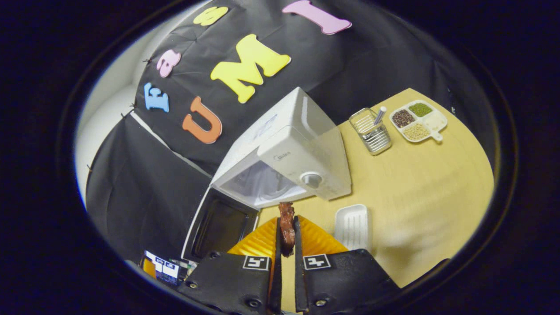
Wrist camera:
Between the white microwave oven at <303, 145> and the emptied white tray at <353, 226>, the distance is 23.4 cm.
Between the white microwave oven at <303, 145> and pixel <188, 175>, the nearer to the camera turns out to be the white microwave oven at <303, 145>.
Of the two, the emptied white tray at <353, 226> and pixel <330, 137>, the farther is pixel <330, 137>.
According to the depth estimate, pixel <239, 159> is 34.3 cm from the camera.
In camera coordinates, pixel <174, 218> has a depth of 78.6 cm.
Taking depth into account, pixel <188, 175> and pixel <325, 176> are 97.3 cm apart.
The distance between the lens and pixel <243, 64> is 53.4 cm.
